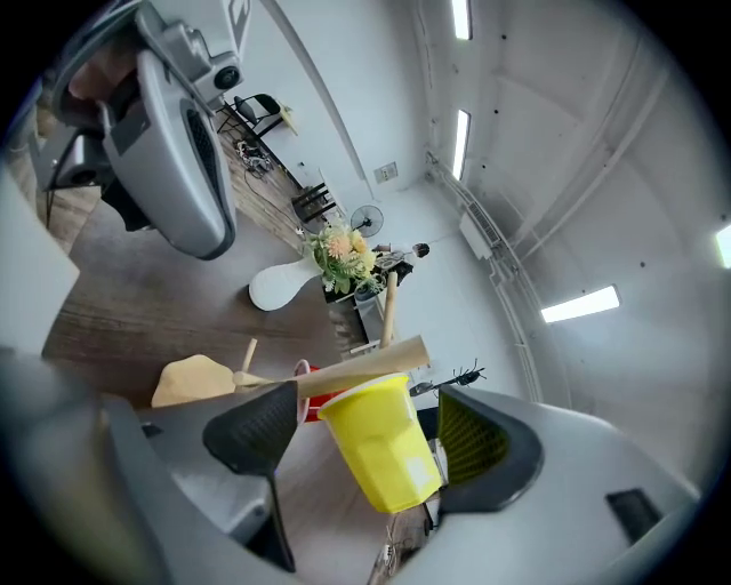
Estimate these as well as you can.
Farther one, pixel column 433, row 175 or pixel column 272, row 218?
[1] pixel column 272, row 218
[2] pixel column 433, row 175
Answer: 2
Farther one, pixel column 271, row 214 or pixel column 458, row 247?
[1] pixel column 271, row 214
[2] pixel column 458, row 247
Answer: 2
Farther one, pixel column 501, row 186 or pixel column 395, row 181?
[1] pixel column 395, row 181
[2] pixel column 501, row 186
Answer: 1
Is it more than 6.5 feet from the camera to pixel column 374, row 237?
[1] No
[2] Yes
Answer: 2
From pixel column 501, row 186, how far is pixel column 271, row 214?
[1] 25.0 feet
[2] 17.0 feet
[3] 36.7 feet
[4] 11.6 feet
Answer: 4
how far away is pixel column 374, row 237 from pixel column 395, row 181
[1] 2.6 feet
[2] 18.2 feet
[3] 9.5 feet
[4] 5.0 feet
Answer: 4
